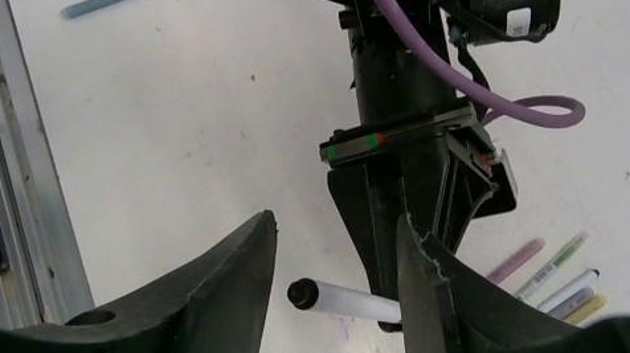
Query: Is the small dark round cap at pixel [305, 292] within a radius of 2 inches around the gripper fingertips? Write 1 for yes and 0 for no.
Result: 1
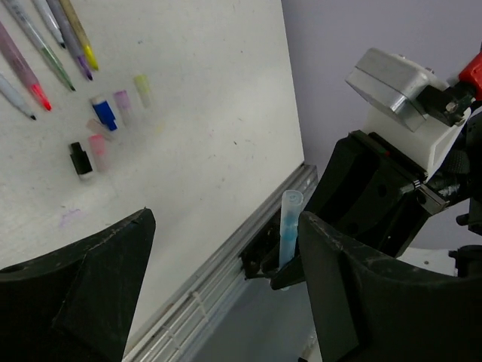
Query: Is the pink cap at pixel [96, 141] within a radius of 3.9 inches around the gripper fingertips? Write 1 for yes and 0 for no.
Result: 0
